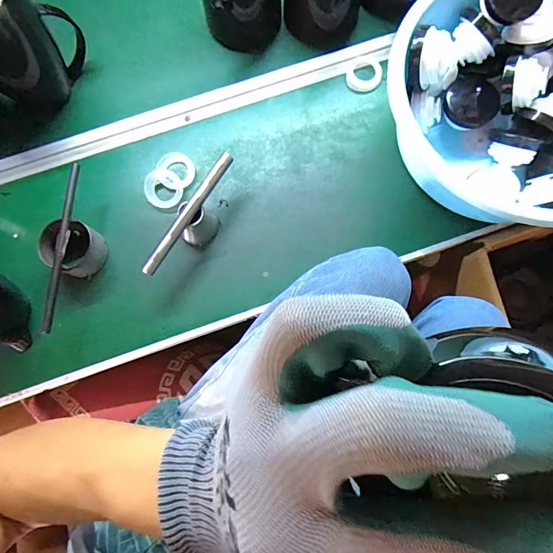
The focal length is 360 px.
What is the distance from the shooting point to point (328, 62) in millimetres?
612

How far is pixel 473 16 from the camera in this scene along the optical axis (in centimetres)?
50.7

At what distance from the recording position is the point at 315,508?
99 millimetres

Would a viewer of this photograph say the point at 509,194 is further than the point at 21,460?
Yes

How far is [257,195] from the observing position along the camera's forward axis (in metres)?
0.57

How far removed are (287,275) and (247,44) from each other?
16.15 inches

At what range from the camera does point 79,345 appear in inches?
20.89

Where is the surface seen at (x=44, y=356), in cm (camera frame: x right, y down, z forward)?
(-34.3, 11.9, 53.7)

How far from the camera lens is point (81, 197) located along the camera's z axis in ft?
1.82

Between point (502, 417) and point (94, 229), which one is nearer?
point (502, 417)

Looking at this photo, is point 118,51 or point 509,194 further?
point 118,51

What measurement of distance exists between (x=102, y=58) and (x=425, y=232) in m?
0.63

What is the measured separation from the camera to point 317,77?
615 millimetres

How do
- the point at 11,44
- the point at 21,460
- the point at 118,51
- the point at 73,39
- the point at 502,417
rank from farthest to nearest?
the point at 118,51 → the point at 73,39 → the point at 11,44 → the point at 21,460 → the point at 502,417

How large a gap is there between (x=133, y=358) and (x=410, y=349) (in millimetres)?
508

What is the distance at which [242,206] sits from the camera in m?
0.57

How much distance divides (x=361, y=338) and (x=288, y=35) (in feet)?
2.27

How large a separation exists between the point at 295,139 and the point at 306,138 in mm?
17

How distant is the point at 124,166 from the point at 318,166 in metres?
0.31

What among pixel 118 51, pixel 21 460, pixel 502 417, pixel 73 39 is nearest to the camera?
pixel 502 417

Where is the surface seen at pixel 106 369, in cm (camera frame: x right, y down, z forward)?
(-25.2, 13.7, 53.9)

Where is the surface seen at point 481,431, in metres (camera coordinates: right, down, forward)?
(0.047, 0.036, 0.084)

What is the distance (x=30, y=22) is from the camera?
500mm
